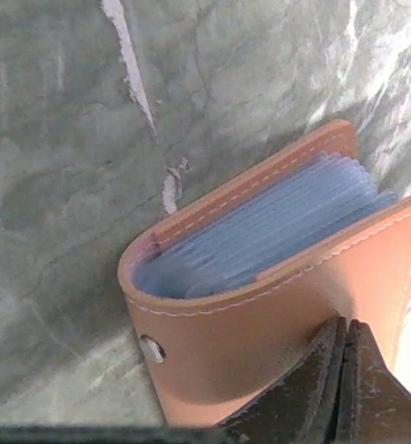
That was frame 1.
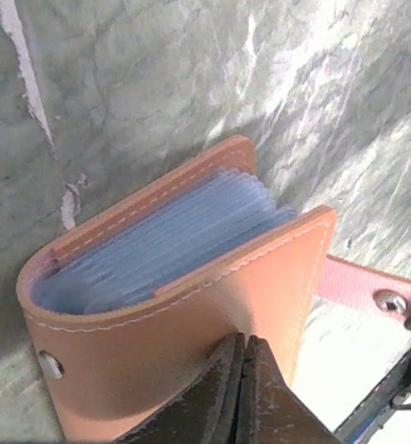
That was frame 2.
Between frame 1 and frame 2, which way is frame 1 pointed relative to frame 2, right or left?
Left
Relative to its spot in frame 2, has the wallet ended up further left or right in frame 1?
Right
